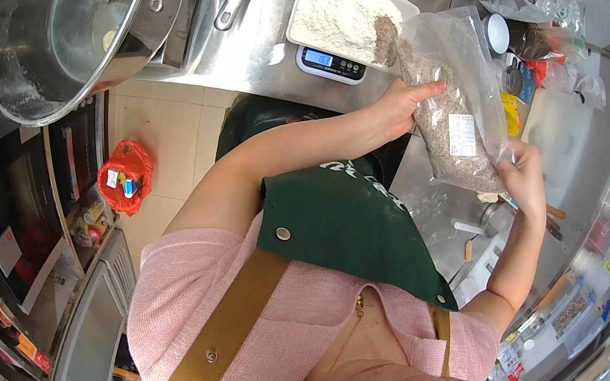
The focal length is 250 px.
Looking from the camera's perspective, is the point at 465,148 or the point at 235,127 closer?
the point at 465,148

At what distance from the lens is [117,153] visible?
1017 mm

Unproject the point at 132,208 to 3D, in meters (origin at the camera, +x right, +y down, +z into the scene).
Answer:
(-0.944, 0.107, 1.145)

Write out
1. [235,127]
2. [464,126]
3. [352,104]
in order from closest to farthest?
[464,126] < [352,104] < [235,127]

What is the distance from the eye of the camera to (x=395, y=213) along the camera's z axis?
10.78 inches

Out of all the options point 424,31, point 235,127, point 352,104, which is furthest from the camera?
point 235,127

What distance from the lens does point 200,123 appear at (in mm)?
1227

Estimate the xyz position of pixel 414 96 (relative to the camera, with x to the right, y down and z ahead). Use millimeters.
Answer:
(148, -125, 298)

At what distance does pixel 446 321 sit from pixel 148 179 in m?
1.321

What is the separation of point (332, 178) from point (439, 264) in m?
0.973

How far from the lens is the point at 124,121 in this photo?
1109mm

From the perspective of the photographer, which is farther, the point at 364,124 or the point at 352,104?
the point at 352,104

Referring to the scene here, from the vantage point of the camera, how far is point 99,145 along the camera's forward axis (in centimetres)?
101.5

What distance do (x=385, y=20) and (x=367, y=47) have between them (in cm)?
6.1

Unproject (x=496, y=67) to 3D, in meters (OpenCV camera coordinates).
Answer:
(0.546, -0.337, 0.491)

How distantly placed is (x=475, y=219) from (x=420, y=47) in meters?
0.888

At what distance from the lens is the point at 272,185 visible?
0.237 m

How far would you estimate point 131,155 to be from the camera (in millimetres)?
1046

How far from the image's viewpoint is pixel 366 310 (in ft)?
0.671

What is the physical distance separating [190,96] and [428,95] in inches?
47.04

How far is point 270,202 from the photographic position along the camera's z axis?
0.218 meters

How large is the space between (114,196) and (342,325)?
4.659 ft
